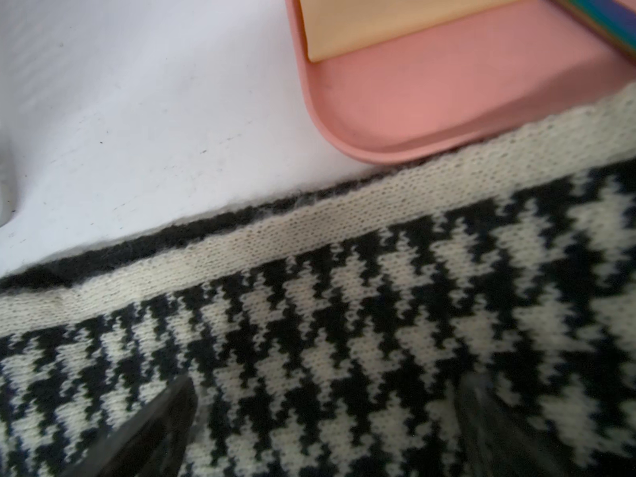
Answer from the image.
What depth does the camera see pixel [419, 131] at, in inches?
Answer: The camera is 4.2 in from pixel [419, 131].
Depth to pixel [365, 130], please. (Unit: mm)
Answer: Roughly 111 mm from the viewpoint.
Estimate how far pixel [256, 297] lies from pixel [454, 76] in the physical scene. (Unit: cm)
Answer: approx 11.4 cm
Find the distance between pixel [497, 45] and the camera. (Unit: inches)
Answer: Roughly 4.0 in.
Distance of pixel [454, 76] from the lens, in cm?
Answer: About 10.4 cm.
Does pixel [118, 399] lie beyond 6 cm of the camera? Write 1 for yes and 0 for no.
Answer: 1
